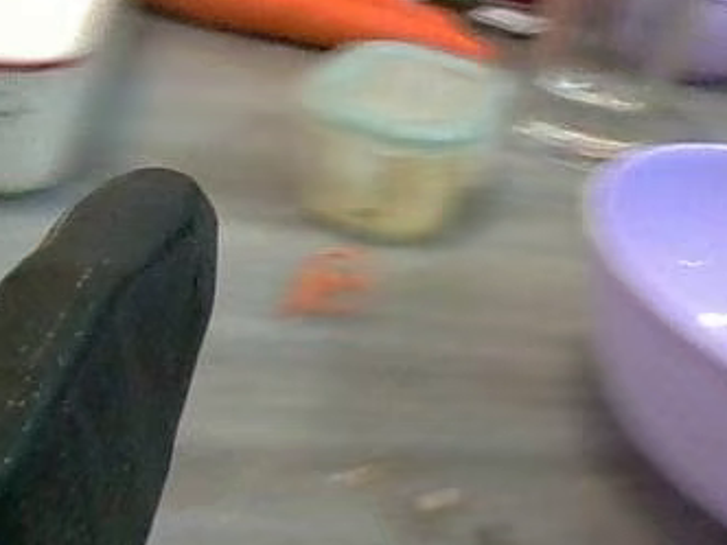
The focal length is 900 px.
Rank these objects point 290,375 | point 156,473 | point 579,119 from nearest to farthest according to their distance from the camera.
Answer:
point 156,473, point 290,375, point 579,119

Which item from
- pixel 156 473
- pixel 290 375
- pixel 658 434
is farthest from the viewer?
pixel 290 375

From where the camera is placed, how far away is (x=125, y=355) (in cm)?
7.5

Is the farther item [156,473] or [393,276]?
[393,276]

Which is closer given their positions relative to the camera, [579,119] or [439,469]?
[439,469]

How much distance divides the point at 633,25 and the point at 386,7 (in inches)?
6.38

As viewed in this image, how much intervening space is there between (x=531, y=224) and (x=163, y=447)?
25.9 cm

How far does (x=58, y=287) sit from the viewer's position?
74 mm

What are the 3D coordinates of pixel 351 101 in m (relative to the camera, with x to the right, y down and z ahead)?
(-0.004, -0.057, 0.295)

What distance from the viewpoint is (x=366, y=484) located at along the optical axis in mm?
213

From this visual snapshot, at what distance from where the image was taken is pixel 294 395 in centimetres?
23.6

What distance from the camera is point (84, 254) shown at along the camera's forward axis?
7.9 cm

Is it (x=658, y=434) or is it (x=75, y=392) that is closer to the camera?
(x=75, y=392)

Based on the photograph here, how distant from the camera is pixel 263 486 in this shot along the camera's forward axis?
0.209m

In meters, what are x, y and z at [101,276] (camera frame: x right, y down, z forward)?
(-0.021, 0.000, 0.075)

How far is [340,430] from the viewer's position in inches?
8.98

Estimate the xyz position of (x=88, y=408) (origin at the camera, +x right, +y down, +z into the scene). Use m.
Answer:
(-0.020, 0.010, 0.069)

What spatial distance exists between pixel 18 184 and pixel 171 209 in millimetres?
205

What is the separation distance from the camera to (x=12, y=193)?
304 mm

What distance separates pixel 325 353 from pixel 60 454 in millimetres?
188

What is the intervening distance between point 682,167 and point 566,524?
103 mm

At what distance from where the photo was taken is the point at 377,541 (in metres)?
0.200

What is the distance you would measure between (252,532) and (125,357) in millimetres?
132
